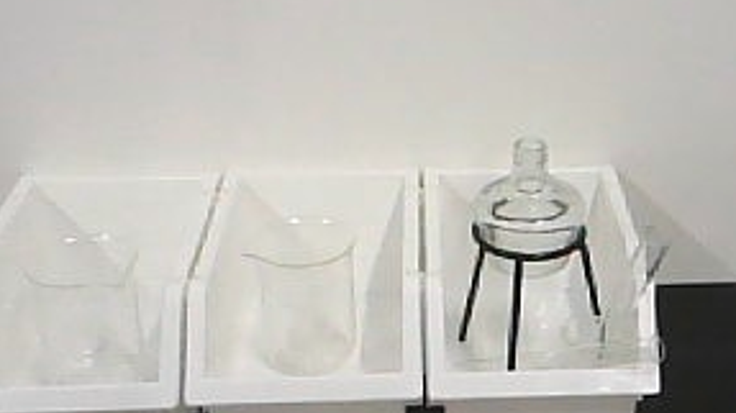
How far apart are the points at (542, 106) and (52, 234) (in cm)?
40.2
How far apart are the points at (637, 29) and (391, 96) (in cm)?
19.8
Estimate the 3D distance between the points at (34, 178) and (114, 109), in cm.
8.9
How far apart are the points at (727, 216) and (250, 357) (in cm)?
40.2
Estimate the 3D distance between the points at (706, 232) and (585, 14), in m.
0.21
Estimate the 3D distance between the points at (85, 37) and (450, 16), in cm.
27.6
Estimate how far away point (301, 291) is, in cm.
102.3
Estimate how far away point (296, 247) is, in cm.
101.3
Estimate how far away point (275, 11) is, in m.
0.95
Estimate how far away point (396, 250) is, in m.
1.03
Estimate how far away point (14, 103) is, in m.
0.98
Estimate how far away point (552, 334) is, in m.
1.00
